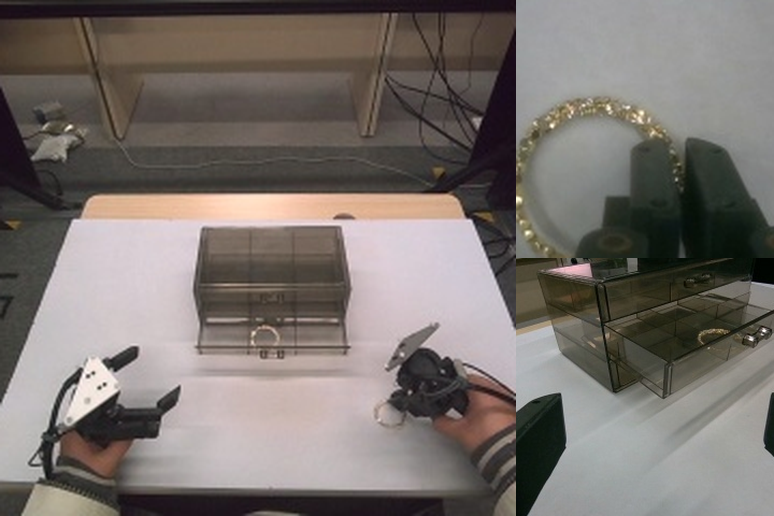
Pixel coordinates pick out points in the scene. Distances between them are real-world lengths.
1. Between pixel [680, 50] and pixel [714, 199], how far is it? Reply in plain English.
It comes to 5.2 centimeters.
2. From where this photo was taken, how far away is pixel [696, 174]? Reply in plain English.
I'd estimate 8.4 centimeters.
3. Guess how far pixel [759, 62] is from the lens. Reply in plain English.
About 11.6 centimeters from the camera.
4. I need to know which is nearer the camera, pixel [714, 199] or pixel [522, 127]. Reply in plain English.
The closer one is pixel [714, 199].
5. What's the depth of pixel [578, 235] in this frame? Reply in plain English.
I'd estimate 11.1 centimeters.
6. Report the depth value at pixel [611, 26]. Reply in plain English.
Pixel [611, 26] sits about 11.5 centimeters away.
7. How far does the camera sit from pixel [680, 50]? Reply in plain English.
About 11.6 centimeters.
